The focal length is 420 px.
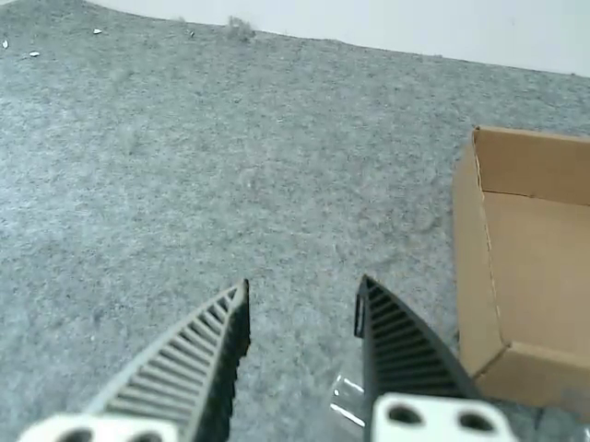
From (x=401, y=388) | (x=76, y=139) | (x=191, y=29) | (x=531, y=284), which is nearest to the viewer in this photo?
(x=401, y=388)

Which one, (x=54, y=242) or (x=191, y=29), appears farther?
(x=191, y=29)

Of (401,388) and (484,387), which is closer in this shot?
(401,388)

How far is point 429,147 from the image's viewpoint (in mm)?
345

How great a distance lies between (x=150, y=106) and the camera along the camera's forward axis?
1.266 feet

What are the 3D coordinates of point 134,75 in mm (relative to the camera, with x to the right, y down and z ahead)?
(-160, -150, 420)

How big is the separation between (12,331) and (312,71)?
33.6 cm

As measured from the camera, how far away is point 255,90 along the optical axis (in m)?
0.400

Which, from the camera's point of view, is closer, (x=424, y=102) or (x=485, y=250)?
(x=485, y=250)

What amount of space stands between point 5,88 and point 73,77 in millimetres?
64

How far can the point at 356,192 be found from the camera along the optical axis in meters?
0.312

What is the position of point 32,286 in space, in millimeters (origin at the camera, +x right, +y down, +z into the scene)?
(-164, 39, 262)

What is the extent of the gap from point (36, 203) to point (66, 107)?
0.409 feet

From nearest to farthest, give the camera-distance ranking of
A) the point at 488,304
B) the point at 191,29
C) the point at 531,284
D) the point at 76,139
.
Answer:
the point at 488,304, the point at 531,284, the point at 76,139, the point at 191,29

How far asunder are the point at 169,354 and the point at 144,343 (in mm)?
158

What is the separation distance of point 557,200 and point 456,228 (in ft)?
0.282

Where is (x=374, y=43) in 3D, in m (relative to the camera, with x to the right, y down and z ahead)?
(0.087, -0.194, 0.447)

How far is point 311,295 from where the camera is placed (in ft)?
0.836

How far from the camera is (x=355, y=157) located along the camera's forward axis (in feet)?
1.108

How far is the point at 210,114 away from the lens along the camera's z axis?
1.238 feet

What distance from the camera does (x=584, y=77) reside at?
0.408 metres

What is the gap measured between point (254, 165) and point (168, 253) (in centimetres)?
10.2

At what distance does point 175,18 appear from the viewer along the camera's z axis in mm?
492
